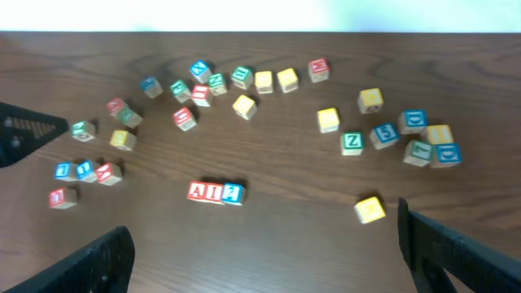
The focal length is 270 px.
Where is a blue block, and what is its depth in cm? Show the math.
Pixel: (448, 150)
Edge pixels: (436, 154), (459, 152)
Span in the image = sqrt((459 - 436)**2 + (154 - 152)**2) = 23 px
True span ~ 3.3 cm
Distance = focal length * true span / span in the image = 270 * 3.3 / 23 = 38.7 cm
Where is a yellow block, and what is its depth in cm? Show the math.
Pixel: (369, 208)
Edge pixels: (358, 214), (381, 205)
Span in the image = sqrt((381 - 358)**2 + (214 - 205)**2) = 25 px
True span ~ 3.6 cm
Distance = focal length * true span / span in the image = 270 * 3.6 / 25 = 38.9 cm
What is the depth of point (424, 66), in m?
0.484
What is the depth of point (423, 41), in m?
0.500
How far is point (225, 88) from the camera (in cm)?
53.3
